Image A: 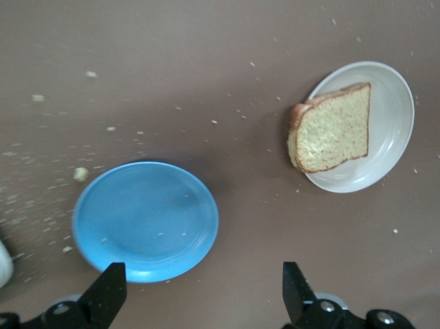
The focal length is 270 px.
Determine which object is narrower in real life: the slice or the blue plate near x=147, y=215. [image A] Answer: the slice
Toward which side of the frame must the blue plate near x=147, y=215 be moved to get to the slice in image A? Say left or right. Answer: right
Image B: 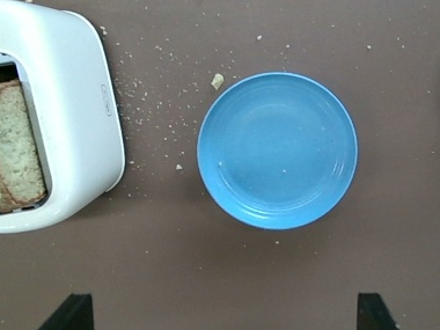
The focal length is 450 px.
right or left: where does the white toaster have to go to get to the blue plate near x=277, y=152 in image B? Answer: right
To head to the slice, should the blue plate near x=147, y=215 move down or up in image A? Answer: up
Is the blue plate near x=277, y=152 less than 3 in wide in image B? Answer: no
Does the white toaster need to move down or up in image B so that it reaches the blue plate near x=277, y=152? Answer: down
